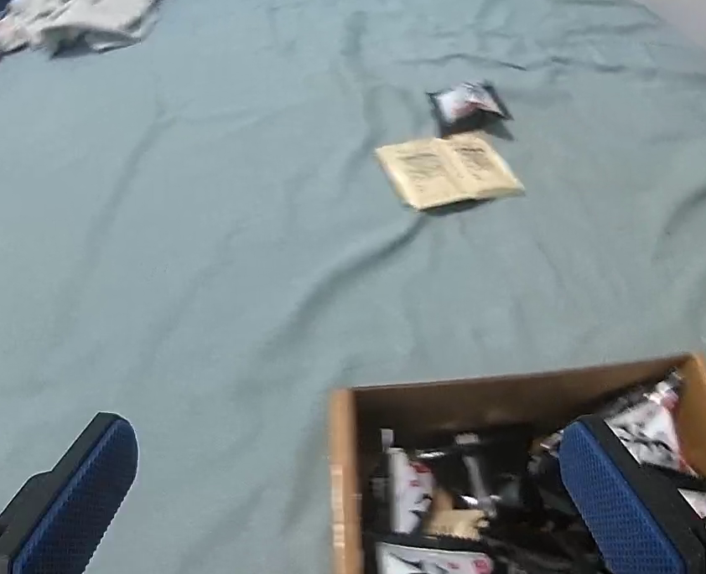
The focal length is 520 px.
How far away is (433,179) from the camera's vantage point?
1.219ft

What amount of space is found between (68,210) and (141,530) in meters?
0.268

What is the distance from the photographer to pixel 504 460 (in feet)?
0.744

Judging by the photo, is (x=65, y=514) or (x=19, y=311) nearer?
(x=65, y=514)

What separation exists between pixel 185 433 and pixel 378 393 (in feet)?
0.401

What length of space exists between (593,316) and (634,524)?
0.834 ft

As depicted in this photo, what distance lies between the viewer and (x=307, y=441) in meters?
0.259

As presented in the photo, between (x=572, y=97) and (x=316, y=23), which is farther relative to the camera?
(x=316, y=23)

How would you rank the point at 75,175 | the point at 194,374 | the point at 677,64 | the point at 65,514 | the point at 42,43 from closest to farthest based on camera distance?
the point at 65,514 < the point at 194,374 < the point at 75,175 < the point at 677,64 < the point at 42,43

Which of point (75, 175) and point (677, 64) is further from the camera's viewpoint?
point (677, 64)

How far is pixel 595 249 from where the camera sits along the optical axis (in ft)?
1.104

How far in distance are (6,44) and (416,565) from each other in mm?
876

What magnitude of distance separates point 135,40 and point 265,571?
632mm

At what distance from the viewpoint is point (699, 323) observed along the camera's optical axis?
293 millimetres

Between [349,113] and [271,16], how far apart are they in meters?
0.273

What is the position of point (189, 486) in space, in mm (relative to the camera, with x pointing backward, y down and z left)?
(-242, 103, 83)

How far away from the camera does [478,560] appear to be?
0.166m

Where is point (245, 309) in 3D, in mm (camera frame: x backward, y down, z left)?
(-310, 14, 65)

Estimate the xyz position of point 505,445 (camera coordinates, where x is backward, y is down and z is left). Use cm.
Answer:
(-23.3, 7.6, -7.3)

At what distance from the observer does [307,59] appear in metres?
0.510

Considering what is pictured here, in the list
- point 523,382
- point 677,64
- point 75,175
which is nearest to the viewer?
point 523,382

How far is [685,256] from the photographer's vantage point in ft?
1.075

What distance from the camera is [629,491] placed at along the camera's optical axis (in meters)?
0.077
